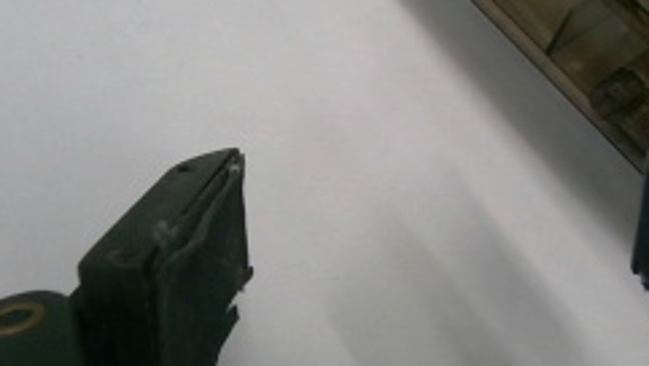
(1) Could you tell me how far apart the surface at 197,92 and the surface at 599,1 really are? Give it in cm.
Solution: Straight line: 10.1 centimetres.
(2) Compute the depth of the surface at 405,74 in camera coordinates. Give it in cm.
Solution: I'd say 15.6 centimetres.
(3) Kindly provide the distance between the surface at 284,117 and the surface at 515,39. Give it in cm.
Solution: Around 6.8 centimetres, point to point.
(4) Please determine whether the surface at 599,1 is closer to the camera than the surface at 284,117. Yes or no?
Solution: Yes.
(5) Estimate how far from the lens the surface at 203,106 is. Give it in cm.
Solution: Roughly 15.3 centimetres from the viewpoint.
